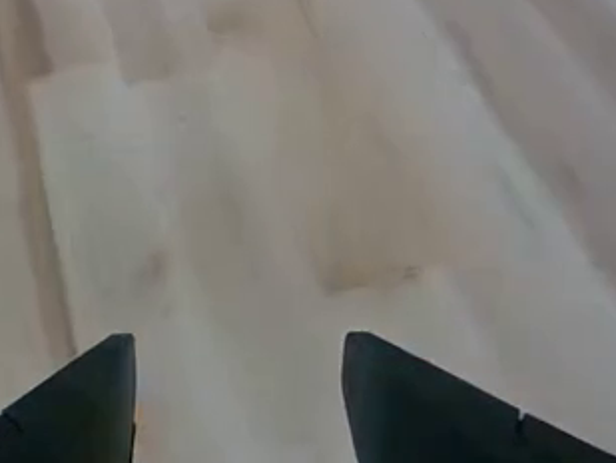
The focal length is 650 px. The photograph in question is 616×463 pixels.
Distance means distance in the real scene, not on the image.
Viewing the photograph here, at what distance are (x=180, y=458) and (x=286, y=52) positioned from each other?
0.176 meters

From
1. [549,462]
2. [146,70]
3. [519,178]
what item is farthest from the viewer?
[146,70]

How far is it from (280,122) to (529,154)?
95mm

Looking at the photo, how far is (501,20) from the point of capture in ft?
0.978

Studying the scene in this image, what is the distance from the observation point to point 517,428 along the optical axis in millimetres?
77

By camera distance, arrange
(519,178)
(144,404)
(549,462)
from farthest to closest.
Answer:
(519,178), (144,404), (549,462)

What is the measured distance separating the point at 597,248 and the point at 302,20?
153 millimetres

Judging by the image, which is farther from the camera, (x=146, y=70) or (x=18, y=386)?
(x=146, y=70)

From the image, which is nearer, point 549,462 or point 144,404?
point 549,462

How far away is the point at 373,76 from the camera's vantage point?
28.2 cm

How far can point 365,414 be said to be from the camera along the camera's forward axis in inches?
3.88

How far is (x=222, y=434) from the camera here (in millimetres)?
205

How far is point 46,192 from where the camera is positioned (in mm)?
249

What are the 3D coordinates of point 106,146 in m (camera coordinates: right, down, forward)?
(-0.084, -0.036, 0.260)

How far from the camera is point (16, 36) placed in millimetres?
292

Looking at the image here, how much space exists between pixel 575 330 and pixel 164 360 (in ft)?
0.444

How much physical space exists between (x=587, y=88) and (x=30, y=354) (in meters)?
0.237

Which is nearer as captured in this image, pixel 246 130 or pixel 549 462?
pixel 549 462

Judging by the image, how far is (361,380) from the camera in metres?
0.100

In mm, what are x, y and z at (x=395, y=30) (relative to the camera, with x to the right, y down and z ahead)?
(36, -87, 295)

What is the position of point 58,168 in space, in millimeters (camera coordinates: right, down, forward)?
(-103, -26, 254)

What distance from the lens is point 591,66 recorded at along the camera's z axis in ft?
0.938

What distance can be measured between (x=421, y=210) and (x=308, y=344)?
67 mm
